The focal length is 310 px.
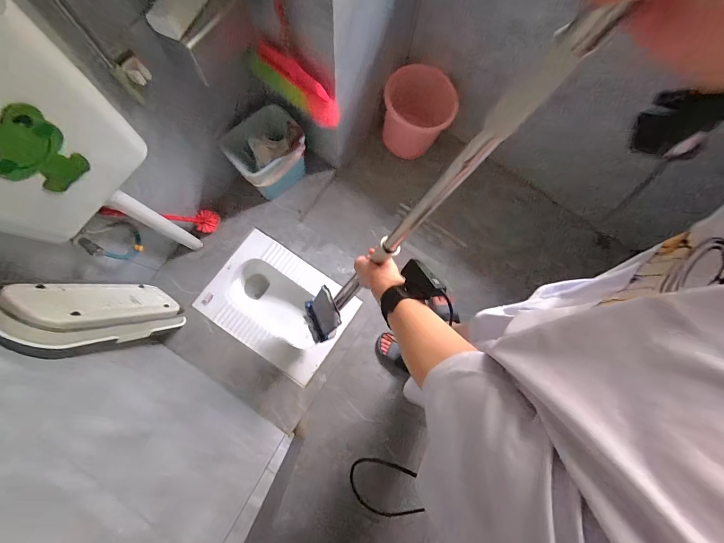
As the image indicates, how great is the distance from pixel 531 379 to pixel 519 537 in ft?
0.33

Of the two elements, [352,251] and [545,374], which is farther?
[352,251]

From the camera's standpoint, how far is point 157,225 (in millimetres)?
1017

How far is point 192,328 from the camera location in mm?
1202

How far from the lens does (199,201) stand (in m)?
1.24

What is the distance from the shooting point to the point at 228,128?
114.4 centimetres

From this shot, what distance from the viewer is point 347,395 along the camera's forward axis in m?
1.29

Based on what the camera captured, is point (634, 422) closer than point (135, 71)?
Yes

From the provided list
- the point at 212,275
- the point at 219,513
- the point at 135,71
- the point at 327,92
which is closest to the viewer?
the point at 219,513

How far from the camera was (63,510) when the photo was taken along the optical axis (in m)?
0.45

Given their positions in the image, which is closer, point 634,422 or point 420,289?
point 634,422

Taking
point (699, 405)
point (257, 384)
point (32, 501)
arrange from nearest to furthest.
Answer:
point (699, 405) < point (32, 501) < point (257, 384)

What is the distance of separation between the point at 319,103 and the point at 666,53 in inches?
36.47

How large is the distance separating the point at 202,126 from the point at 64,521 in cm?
110.2

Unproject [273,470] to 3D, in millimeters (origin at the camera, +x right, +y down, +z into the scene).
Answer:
(-259, 575, 911)

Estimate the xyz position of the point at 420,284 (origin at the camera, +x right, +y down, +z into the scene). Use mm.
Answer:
(86, 20, 465)

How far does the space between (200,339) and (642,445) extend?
1.30 m

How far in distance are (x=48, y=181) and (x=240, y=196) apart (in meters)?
0.71

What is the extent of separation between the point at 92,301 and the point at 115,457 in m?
0.50

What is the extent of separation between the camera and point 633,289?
27.7 centimetres

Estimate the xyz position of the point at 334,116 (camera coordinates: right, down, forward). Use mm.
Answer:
(-92, -507, 1026)

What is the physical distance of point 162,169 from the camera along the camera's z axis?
1.11m

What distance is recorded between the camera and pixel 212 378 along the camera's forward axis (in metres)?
1.18
